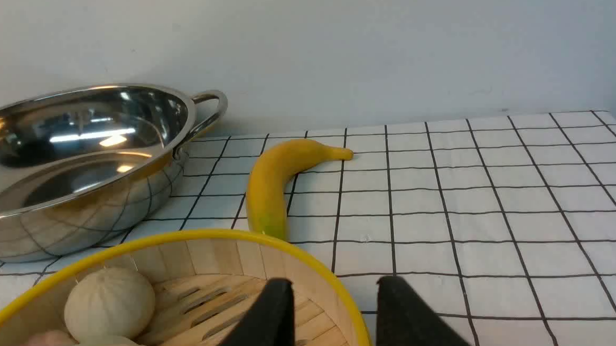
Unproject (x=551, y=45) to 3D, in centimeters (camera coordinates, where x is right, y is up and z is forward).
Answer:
(25.2, 13.2, 50.1)

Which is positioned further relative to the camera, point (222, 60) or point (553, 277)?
point (222, 60)

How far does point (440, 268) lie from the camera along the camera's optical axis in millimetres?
348

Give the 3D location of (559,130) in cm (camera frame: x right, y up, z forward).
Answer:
(26.3, 4.5, 50.5)

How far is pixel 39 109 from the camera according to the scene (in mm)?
523

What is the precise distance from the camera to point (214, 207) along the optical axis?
17.59 inches

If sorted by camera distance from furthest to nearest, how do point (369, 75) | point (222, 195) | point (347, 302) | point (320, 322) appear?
1. point (369, 75)
2. point (222, 195)
3. point (320, 322)
4. point (347, 302)

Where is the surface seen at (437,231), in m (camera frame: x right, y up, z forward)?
(0.104, -0.047, 0.383)

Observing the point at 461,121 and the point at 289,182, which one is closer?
the point at 289,182

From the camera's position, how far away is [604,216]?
1.251 feet

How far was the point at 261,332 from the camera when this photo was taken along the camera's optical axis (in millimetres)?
87

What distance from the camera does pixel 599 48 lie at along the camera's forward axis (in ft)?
1.639

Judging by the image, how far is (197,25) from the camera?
51.0 centimetres

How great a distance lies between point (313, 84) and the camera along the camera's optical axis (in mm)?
541

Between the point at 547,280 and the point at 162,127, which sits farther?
the point at 162,127

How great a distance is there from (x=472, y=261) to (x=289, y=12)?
0.306 metres

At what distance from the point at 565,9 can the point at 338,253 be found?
340mm

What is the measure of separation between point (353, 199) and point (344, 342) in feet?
0.521

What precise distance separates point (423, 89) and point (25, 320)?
1.407 feet

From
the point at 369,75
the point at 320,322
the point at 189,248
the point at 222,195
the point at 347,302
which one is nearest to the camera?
the point at 347,302

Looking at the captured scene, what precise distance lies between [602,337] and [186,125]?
13.65 inches

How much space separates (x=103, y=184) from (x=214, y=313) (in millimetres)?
130

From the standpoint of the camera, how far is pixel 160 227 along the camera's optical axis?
0.431 m
